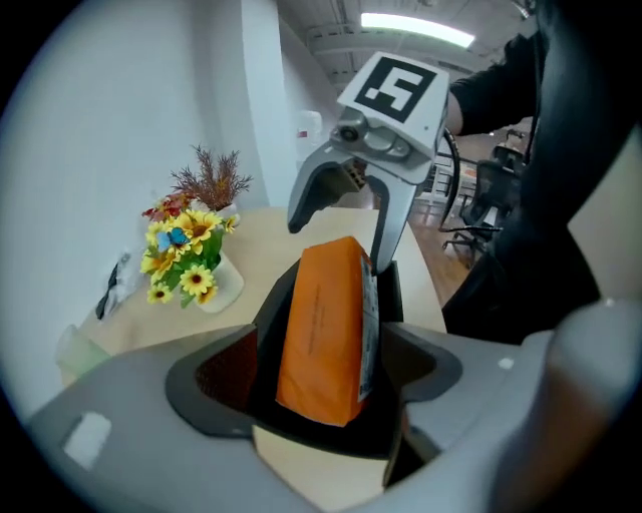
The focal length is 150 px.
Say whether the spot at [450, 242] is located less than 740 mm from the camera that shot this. no
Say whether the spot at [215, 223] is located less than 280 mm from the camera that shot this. yes
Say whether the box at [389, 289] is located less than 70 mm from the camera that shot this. no
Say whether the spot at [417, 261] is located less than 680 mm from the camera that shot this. yes
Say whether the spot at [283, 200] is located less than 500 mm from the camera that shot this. no
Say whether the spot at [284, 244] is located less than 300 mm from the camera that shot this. no
